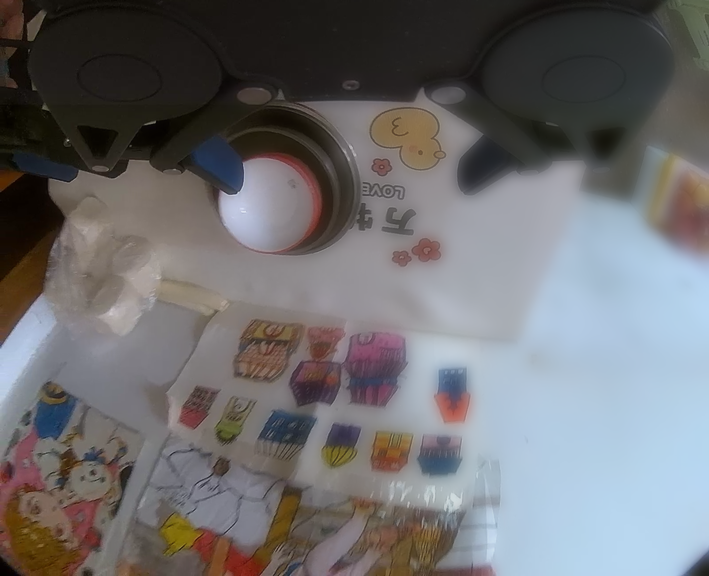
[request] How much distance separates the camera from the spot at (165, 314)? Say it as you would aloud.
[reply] Forty-six centimetres
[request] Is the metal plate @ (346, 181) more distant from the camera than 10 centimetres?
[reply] Yes
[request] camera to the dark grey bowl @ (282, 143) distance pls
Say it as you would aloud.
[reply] Twenty-five centimetres
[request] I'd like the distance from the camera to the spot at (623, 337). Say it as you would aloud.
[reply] Forty centimetres
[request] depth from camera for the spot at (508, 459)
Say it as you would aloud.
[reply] Twenty-nine centimetres
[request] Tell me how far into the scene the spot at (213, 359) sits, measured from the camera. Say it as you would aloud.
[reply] Forty centimetres
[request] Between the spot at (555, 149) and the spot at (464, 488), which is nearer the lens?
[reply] The spot at (555, 149)
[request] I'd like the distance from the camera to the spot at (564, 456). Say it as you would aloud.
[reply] Twenty-eight centimetres
